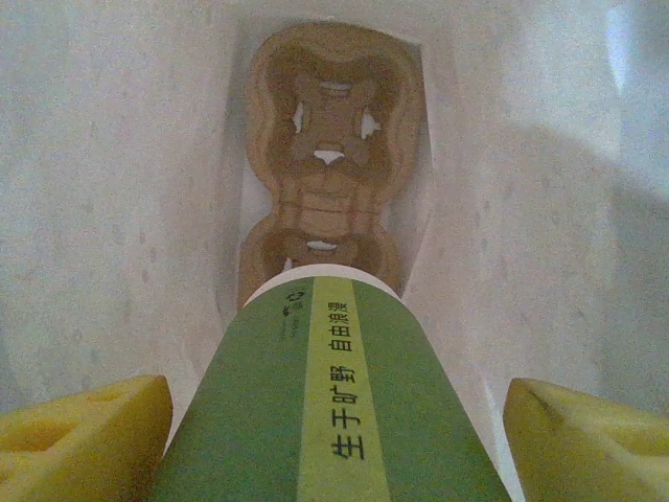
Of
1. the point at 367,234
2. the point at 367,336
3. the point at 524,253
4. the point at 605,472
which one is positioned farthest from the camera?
the point at 367,234

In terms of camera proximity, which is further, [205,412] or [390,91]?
[390,91]

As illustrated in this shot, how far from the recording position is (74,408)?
0.244 ft

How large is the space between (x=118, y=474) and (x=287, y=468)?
0.117ft

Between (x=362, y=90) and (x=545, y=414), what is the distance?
22.6 cm

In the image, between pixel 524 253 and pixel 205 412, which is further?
pixel 524 253

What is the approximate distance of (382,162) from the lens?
0.270 m

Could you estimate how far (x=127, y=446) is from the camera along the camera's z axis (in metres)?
0.077

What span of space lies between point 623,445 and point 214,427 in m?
0.072

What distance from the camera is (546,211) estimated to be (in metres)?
0.251

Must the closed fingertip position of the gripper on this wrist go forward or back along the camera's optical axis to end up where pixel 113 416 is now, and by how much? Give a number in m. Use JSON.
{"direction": "back", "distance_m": 0.021}

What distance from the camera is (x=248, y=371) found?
0.271ft

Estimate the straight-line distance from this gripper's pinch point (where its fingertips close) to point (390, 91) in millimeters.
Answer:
216

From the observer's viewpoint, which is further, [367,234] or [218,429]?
[367,234]

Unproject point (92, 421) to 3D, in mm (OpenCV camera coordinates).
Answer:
(-41, 29, 70)

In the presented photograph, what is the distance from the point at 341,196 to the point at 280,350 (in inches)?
7.62

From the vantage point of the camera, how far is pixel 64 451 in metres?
0.062

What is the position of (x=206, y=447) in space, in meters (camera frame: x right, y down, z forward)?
(-0.021, 0.033, 0.069)

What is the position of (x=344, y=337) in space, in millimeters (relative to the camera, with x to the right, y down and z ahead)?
(3, 19, 89)

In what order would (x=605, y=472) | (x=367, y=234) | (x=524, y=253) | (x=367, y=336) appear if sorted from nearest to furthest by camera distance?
(x=605, y=472) < (x=367, y=336) < (x=524, y=253) < (x=367, y=234)

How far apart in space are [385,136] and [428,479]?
23.1 cm

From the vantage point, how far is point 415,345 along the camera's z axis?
0.313ft

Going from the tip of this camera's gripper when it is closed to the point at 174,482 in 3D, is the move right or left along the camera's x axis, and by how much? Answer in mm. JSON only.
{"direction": "left", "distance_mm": 27}

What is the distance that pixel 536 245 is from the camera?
25.4cm

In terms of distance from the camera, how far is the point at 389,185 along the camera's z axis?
26.9 centimetres

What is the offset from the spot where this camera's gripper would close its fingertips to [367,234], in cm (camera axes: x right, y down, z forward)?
(2.2, -4.5, 18.6)
